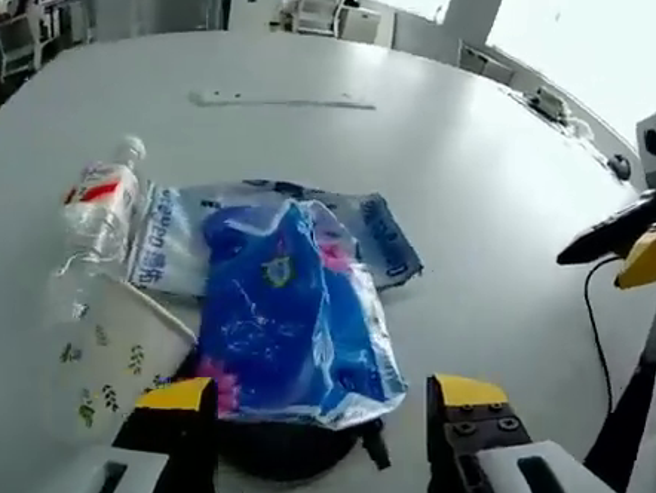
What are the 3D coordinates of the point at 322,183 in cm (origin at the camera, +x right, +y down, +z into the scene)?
(-0.5, -6.5, 31.8)

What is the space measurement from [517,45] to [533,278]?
2.699 meters

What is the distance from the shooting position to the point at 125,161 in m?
0.219

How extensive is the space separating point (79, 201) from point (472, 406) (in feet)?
0.790

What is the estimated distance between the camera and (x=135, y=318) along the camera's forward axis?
0.115 metres

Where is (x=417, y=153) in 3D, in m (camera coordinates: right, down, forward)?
(0.128, -0.131, 0.420)

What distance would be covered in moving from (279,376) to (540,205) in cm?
49.2

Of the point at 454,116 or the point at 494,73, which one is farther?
the point at 494,73

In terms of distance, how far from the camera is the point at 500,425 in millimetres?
70

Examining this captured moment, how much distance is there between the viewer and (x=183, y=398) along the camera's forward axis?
0.086 meters

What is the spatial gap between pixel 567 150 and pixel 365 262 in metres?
1.031

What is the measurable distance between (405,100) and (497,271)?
17.19 inches

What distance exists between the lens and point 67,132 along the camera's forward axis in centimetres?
29.0

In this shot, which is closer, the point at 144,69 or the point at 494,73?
the point at 144,69

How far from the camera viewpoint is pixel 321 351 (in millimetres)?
148

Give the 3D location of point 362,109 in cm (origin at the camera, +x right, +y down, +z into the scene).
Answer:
(5.9, -22.8, 48.5)

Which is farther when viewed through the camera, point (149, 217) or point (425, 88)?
point (425, 88)

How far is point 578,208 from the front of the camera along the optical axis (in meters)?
0.488

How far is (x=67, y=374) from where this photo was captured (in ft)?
0.308

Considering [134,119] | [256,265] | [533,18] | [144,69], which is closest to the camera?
[256,265]

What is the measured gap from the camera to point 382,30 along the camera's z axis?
10.434 feet

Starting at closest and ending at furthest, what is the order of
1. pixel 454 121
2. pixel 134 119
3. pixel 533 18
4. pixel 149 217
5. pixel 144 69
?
pixel 149 217 < pixel 134 119 < pixel 144 69 < pixel 454 121 < pixel 533 18
